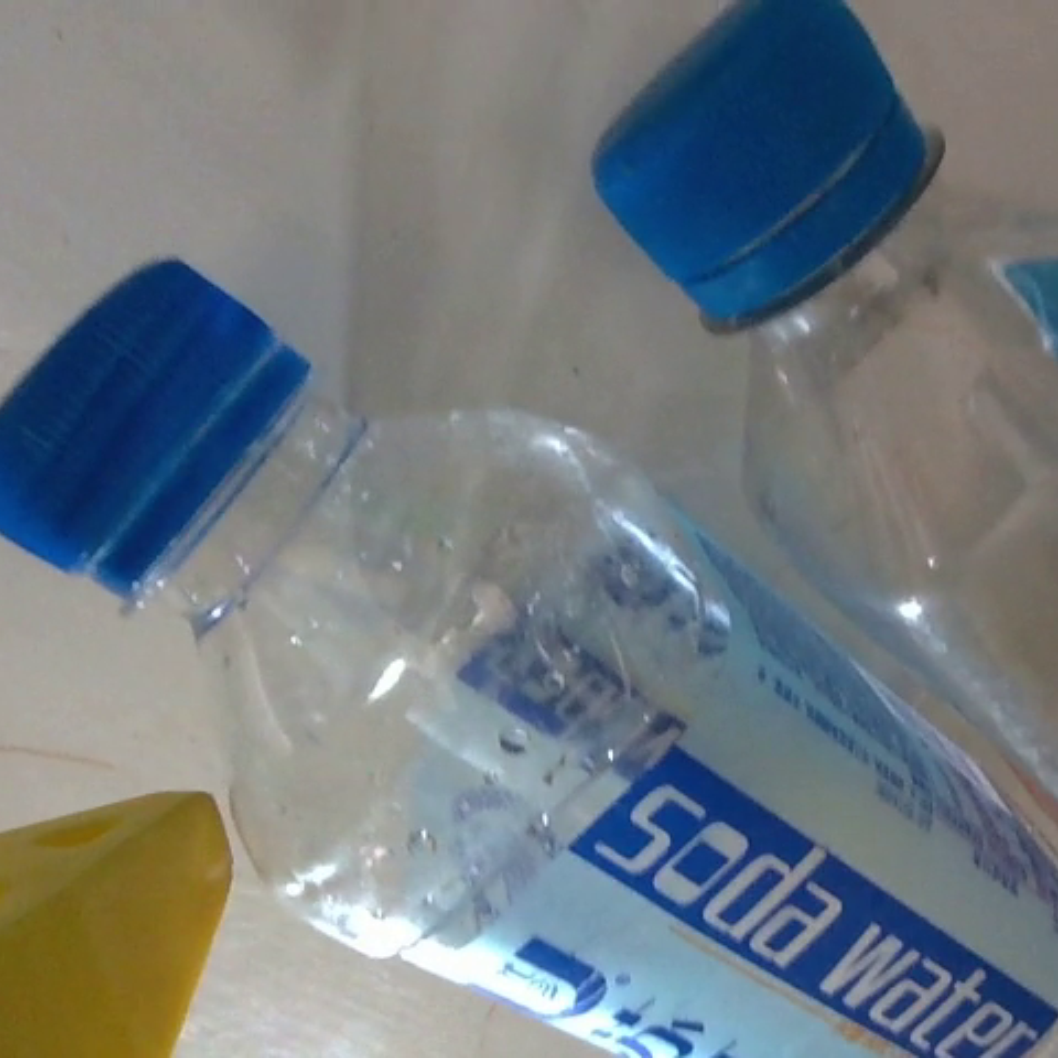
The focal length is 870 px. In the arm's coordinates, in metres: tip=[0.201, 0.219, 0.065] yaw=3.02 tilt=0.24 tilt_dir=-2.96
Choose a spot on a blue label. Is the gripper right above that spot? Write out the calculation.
Blue label: pixel (684, 838)
Going straight down, the gripper lands at: (656, 838)
Offset right in the picture ≈ 0.002 m
Offset up in the picture ≈ 0.004 m
Picture right, in the arm's axes = (cos(yaw), sin(yaw)) = (cos(3.02), sin(3.02)) = (-0.993, 0.121)
Picture up, in the arm's axes = (-sin(yaw), cos(yaw)) = (-0.121, -0.993)
Move = offset right × picture right + offset up × picture up = 0.002 × (-0.993, 0.121) + 0.004 × (-0.121, -0.993) = (-0.002, -0.004) m
Target = tip + move = (0.201, 0.219) + (-0.002, -0.004) = (0.199, 0.215) m
Length of the move = √((-0.002)² + (-0.004)²) = 0.004 m
Lined up (within 0.02 m)? 0.004 < 0.02, so yes
